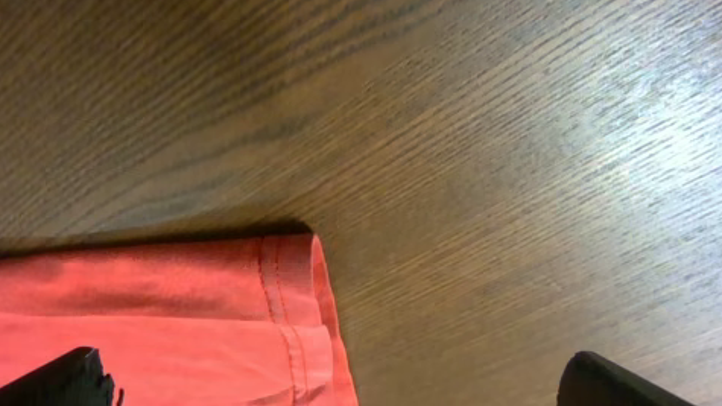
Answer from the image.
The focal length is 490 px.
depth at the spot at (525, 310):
211 mm
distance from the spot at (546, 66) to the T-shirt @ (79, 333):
209 mm
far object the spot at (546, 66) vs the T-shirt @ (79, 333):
the T-shirt @ (79, 333)
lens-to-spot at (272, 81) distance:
150 mm
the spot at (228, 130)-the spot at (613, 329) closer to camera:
the spot at (228, 130)
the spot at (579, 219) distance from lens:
185 mm
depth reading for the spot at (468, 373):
232 mm
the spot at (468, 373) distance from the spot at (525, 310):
44 mm
